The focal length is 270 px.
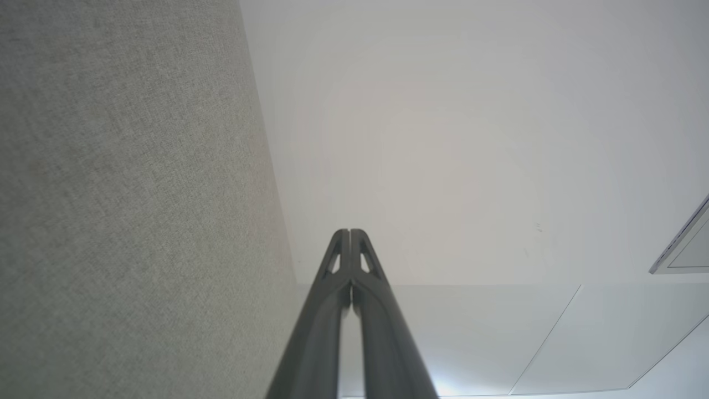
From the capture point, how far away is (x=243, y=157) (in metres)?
0.295

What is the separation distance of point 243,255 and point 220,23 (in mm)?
232

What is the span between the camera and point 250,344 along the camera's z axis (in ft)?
0.965

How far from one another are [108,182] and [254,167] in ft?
0.619

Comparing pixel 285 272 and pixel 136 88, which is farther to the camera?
pixel 285 272

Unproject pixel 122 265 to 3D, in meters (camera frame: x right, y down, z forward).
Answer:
(-0.130, 0.043, 0.148)

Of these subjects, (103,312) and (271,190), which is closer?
(103,312)

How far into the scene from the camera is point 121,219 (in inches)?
5.78

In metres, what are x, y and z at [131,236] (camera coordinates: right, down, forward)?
(-0.129, 0.027, 0.153)

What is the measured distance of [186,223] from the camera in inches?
7.82

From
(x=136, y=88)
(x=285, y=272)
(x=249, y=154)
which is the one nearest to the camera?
(x=136, y=88)

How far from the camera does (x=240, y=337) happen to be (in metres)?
0.273

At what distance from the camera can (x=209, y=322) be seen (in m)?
0.223

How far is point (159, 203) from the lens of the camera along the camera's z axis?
0.174 meters

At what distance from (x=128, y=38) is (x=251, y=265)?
0.741 ft

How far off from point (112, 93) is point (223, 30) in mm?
164

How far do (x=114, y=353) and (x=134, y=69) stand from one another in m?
0.161

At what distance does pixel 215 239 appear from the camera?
0.234 metres

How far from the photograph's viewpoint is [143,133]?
162mm

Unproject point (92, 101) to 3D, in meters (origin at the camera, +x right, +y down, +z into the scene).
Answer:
(-0.132, -0.044, 0.130)

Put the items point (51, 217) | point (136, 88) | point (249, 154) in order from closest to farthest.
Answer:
point (51, 217), point (136, 88), point (249, 154)

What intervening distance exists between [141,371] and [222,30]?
0.943 ft

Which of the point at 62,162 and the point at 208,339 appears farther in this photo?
the point at 208,339
